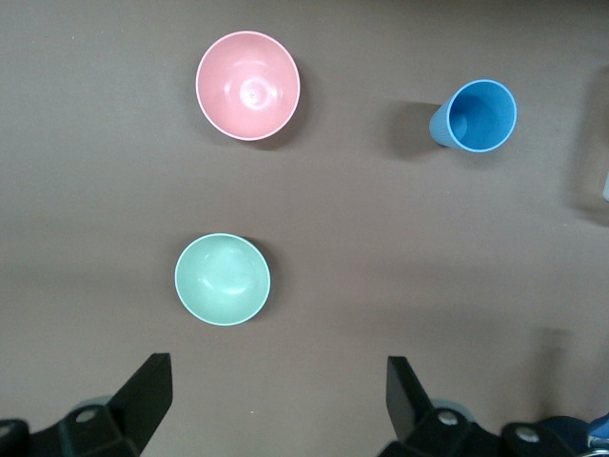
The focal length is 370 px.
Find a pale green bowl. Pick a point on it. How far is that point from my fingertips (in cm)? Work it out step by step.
Where the fingertips would meet: at (282, 364), depth ≈ 16.4 cm
Pale green bowl: at (223, 281), depth ≈ 56.9 cm
Forward = object depth - fingertip depth = 56.9 - 16.4 = 40.5 cm
Right of the fingertips ≈ -11.9 cm
Down from the fingertips ≈ 1.9 cm
Straight-line distance = √(forward² + right² + down²) = √(40.5² + (-11.9)² + 1.9²) = 42.3 cm
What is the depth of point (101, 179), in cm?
54.7
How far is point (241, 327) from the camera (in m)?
0.586
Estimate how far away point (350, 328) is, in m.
0.584
